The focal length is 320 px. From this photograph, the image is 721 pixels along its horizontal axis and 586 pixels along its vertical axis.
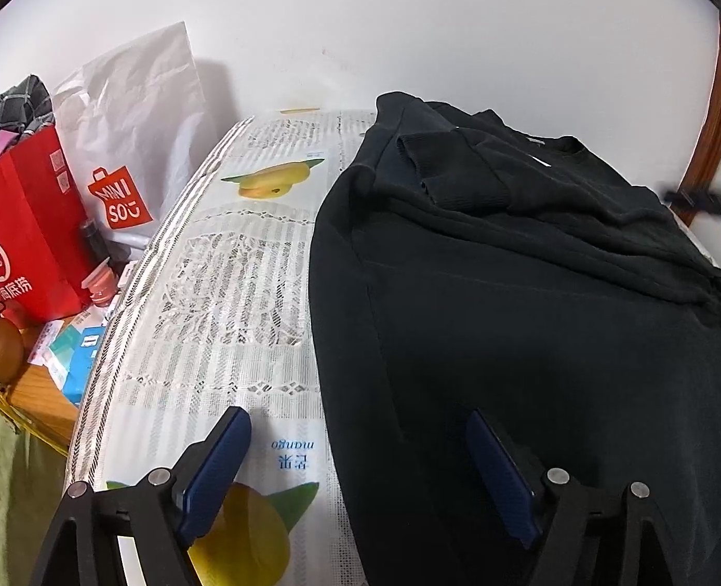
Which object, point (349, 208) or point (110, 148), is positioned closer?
point (349, 208)

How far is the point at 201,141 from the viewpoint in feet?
1.199

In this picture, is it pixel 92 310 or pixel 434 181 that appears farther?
pixel 92 310

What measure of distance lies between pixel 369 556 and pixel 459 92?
53.5 cm

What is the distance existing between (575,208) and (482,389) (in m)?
0.191

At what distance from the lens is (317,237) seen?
0.166 m

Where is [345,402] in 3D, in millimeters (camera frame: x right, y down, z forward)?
(-6, 41, 115)

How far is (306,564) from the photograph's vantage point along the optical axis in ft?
0.255

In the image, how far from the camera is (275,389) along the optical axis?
0.125 meters

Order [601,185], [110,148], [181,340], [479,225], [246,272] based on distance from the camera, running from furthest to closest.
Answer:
[601,185] → [110,148] → [479,225] → [246,272] → [181,340]

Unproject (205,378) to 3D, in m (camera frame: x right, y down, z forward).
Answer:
(-0.067, 0.036, 0.124)

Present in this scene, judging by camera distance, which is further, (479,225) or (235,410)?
(479,225)

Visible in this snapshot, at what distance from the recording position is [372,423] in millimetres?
110

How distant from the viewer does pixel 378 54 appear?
36.5 centimetres

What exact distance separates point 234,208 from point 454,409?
192mm

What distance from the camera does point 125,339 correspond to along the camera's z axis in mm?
133

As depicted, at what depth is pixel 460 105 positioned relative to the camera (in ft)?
1.390

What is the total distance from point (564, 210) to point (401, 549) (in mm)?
255

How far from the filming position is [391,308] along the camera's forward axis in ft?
0.495

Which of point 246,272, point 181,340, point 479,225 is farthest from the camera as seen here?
point 479,225

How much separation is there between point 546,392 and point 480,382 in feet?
0.115

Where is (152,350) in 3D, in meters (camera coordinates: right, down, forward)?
(-0.100, 0.025, 0.130)

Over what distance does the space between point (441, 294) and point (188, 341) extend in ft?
0.415
